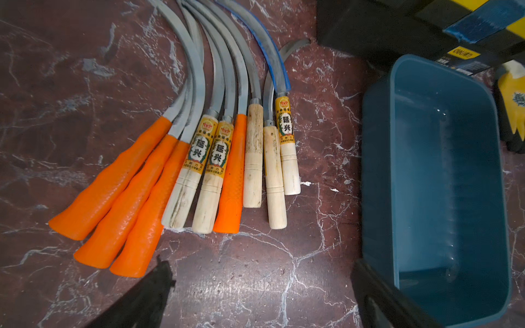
- Turned upside down by a half turn, would the image show the dark teal storage box at column 436, row 239 in its right half?
= no
- Would the part of the dark teal storage box at column 436, row 239 be in the half of this photo touching the neighbouring image if the neighbour went on the left?
= no
